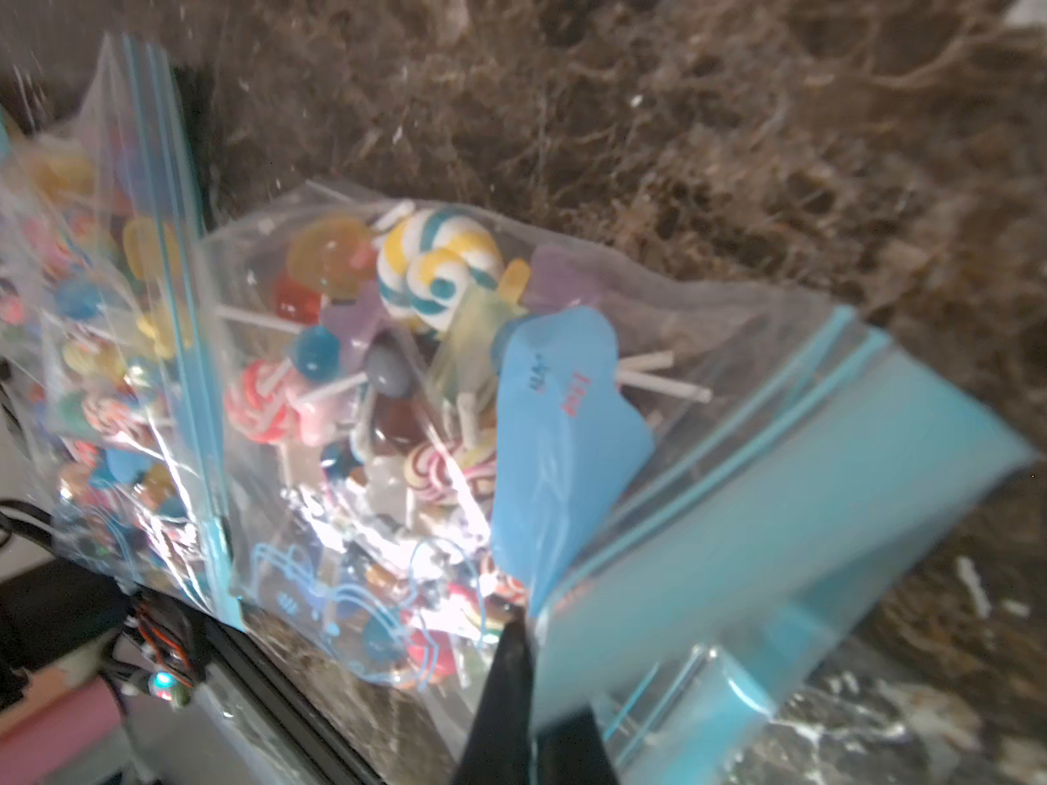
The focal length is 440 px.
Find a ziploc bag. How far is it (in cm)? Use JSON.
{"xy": [97, 200], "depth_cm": 16.7}
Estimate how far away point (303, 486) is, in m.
0.12
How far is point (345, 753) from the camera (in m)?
0.23
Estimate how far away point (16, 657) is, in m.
0.28
